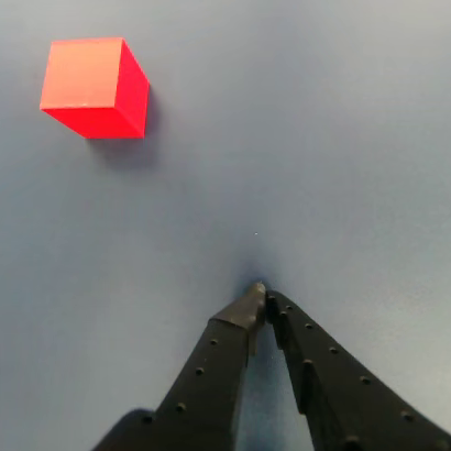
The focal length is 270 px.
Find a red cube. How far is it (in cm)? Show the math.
Location: (96, 84)
Edges: (94, 39), (94, 138)
Span in the image = 138 - 39 = 99 px
Physical span: about 5.3 cm
Distance from the camera = focal length * physical span / span in the image = 270 * 5.3 / 99 = 14.5 cm
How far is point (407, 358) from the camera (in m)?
0.131
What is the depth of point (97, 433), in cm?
13.9
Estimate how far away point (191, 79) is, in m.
0.170
